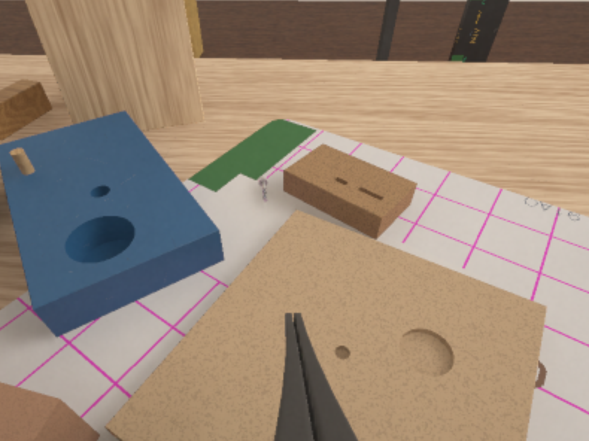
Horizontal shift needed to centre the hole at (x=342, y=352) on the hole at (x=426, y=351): 40mm
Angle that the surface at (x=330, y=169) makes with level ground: 0°
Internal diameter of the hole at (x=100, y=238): 39mm
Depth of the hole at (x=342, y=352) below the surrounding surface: 3mm
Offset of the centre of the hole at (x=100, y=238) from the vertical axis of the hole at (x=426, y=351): 184mm
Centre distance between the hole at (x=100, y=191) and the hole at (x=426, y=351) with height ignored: 216mm
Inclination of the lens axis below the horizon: 42°
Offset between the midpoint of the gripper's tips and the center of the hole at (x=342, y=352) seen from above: 26mm
